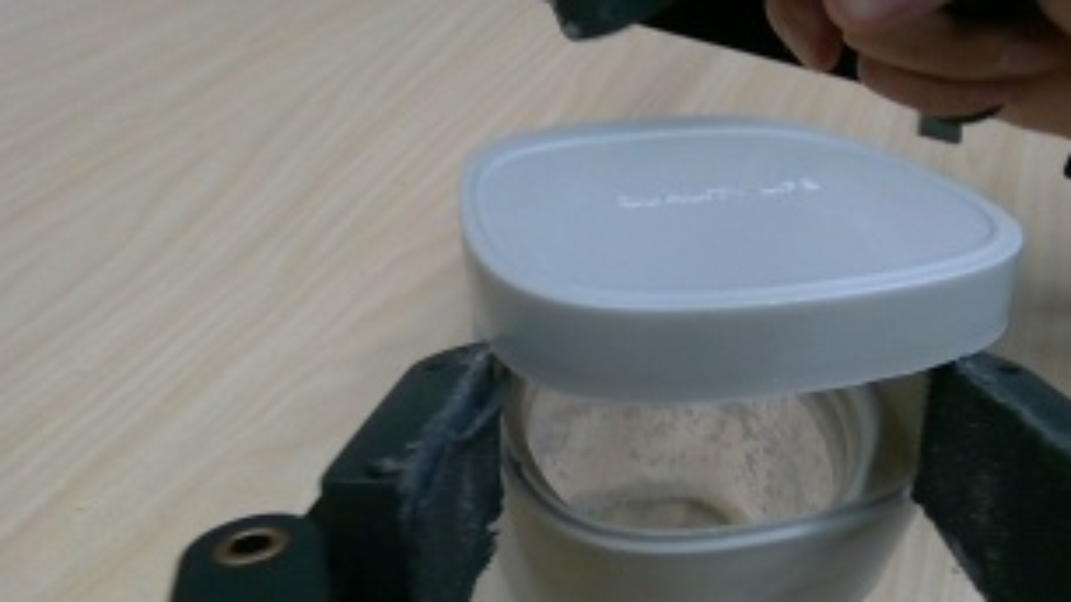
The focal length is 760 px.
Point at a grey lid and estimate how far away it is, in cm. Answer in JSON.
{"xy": [719, 257], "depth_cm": 9.0}
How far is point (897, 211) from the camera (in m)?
0.10
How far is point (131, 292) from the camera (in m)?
0.26
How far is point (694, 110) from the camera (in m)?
0.38
